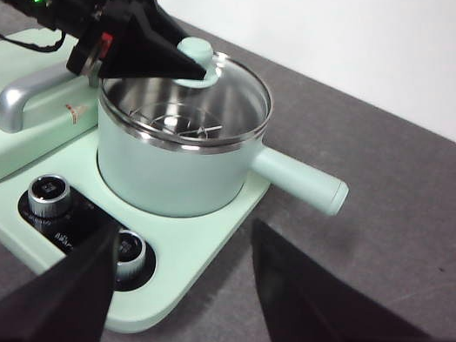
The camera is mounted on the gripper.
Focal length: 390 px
Quick one: lateral offset from the jaws to the steamer at pixel [170, 168]? Give it in cm. Digits only. Count right as positive.
-1.2

Tell me the along-axis distance from the gripper's tips to the steamer at pixel [170, 168]. Give it in cm. Digits only.
18.3

